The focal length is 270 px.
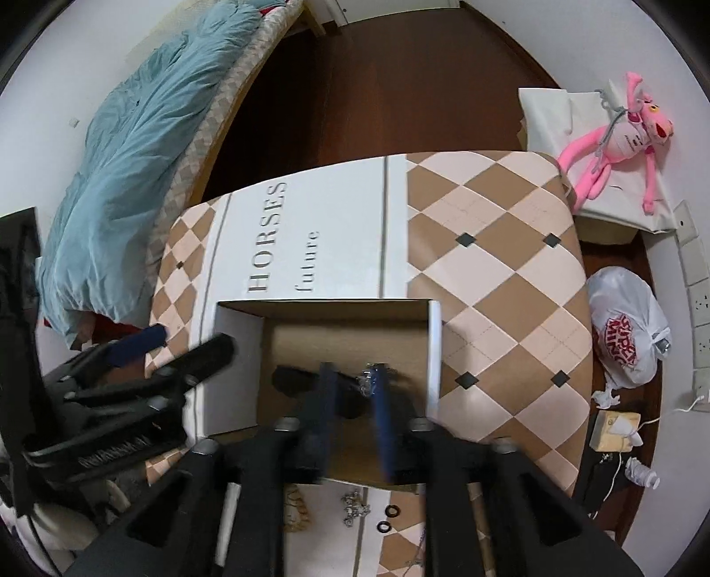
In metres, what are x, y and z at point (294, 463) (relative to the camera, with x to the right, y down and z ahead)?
(-0.015, 0.043, 0.063)

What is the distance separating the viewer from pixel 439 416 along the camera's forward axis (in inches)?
7.92

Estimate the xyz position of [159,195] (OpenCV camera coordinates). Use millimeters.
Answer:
(-390, -215, 423)

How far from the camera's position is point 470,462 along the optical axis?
6.1cm

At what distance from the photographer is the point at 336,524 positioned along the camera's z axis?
20.3cm

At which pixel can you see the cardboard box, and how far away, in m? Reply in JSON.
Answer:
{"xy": [346, 329], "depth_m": 0.242}

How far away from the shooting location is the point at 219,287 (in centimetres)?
31.3

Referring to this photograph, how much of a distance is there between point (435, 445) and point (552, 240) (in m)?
0.23

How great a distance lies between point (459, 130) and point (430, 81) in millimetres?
358

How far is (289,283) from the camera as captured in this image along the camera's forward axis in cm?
27.7

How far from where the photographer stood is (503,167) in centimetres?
22.5

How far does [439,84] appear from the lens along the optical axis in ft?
2.72

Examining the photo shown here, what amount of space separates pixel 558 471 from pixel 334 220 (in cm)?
32.7

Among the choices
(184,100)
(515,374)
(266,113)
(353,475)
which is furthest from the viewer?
(266,113)

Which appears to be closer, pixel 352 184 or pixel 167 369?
pixel 167 369

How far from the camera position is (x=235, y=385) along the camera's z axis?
0.23 m

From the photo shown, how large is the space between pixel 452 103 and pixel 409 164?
87.1 cm

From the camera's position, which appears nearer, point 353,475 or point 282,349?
point 353,475
